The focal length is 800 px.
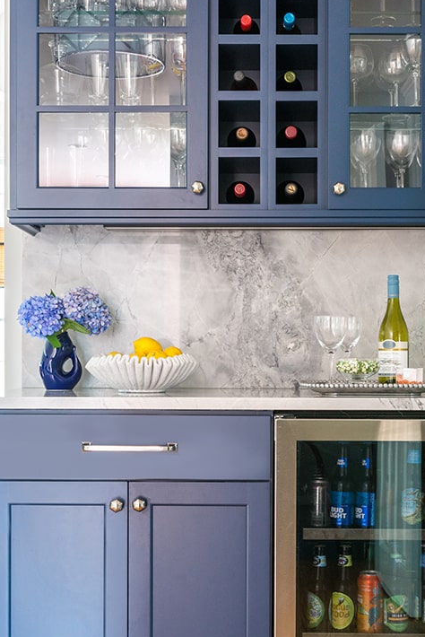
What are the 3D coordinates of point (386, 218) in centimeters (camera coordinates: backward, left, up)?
(-240, -52, 30)

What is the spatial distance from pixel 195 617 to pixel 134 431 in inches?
20.3

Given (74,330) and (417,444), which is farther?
(74,330)

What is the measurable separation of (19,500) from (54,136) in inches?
42.1

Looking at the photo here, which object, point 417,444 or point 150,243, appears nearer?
point 417,444

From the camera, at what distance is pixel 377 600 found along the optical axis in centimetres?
212

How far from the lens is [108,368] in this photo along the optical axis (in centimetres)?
228

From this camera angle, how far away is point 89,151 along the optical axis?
2.44 m

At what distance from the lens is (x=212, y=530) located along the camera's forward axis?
2.09 m

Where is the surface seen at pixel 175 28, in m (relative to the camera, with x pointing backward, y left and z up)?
(-2.42, 0.11, 0.85)

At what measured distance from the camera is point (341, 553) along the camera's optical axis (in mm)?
2113

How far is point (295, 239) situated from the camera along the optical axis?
2.70 metres

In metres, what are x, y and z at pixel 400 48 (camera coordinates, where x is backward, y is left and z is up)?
(-2.41, -0.56, 0.79)

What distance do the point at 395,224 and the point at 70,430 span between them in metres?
1.13

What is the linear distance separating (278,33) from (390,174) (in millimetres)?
550

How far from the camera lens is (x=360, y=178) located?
7.89 ft

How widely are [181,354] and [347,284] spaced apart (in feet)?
2.15

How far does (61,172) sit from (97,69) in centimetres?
32

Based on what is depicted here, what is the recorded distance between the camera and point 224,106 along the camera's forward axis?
247cm

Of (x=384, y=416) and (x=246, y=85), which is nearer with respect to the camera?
(x=384, y=416)

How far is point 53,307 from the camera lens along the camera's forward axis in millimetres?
2462
